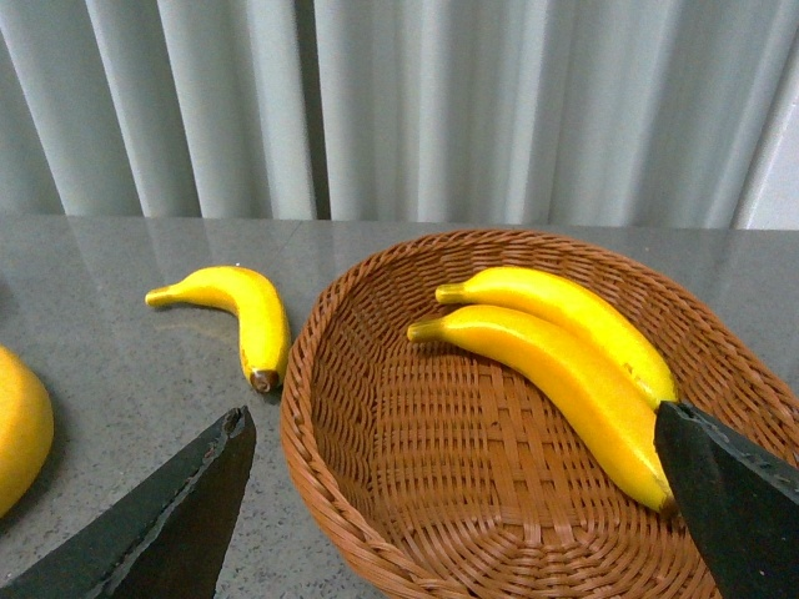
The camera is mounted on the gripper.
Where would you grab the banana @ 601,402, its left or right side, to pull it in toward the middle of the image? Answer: left
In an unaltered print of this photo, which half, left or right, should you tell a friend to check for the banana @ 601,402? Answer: right
